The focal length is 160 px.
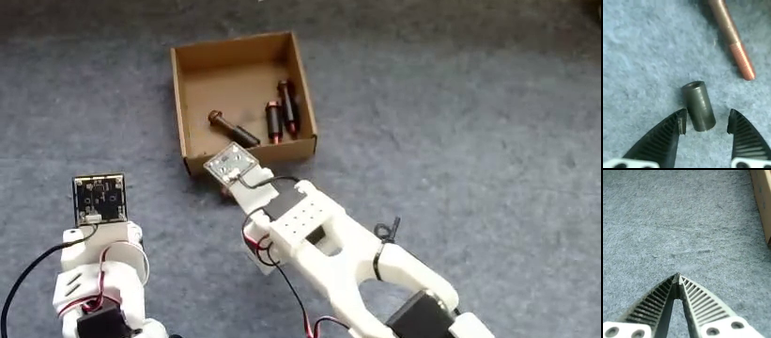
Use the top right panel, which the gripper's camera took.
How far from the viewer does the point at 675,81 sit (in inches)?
4.77

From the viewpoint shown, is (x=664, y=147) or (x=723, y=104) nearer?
(x=664, y=147)

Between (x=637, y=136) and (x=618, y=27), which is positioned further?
(x=637, y=136)

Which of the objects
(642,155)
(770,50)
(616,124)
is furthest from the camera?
(616,124)

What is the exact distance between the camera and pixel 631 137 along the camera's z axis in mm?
139

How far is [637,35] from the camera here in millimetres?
113

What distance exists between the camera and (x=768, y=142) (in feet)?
0.428

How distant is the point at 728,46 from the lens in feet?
0.361

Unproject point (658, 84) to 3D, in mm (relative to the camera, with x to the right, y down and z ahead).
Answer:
(-21, 1, 123)

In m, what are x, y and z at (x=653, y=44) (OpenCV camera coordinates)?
(-0.023, -0.028, 0.114)

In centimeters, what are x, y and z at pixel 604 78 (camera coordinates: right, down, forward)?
(-6.2, -0.4, 12.5)

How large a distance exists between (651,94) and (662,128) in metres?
0.035

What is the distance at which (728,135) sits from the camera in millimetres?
132

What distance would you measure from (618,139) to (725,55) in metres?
0.114

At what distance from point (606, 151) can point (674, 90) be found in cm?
8.5

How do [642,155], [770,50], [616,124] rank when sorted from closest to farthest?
[642,155], [770,50], [616,124]

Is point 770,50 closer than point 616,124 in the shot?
Yes

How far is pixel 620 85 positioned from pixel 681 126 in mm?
57

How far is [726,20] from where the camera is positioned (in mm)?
98

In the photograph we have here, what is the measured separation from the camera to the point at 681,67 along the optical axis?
0.118 meters

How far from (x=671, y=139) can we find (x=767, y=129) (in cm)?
8.3

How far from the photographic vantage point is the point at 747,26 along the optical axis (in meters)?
0.105

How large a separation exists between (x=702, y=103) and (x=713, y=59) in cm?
3.3
